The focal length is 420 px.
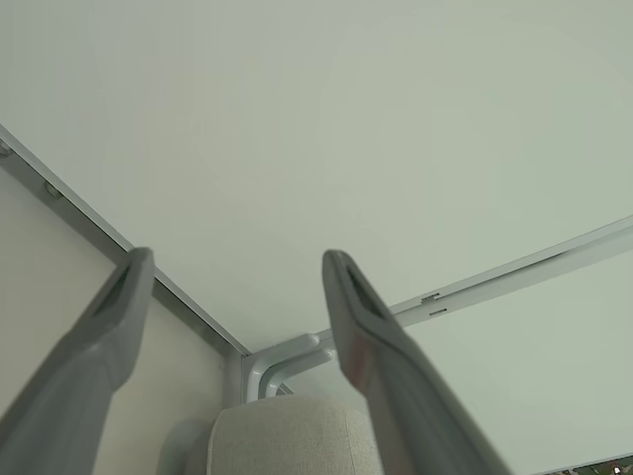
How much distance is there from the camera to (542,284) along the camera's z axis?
0.878 meters

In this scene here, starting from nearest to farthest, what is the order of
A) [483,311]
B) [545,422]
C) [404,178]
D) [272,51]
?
1. [272,51]
2. [404,178]
3. [483,311]
4. [545,422]

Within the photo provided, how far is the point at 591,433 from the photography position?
52.25 inches

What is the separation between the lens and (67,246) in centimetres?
64.3

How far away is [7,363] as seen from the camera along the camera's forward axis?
46.7 centimetres

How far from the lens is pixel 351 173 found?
0.655 metres

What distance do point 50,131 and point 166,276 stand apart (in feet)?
1.081

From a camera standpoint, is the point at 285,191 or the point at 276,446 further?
the point at 285,191

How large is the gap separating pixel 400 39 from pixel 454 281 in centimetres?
47.9

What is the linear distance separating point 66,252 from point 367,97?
0.535m

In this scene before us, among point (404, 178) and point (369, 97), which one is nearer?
point (369, 97)

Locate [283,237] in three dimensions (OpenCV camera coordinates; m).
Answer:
(-0.057, 0.000, 0.722)

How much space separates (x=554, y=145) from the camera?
66.3 centimetres

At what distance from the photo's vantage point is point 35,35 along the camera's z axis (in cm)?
45.2

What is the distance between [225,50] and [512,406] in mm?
1138

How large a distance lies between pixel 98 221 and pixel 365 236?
0.457 m

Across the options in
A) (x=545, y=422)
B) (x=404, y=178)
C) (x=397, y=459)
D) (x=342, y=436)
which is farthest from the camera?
(x=545, y=422)

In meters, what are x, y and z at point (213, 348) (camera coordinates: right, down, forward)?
(-0.237, 0.260, 0.942)

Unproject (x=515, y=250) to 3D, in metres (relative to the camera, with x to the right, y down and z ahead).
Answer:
(0.343, 0.023, 0.812)

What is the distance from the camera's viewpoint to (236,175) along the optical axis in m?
0.628

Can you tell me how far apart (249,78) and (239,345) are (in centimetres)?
59.4

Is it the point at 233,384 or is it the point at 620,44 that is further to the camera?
the point at 233,384

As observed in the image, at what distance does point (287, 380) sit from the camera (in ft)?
3.344
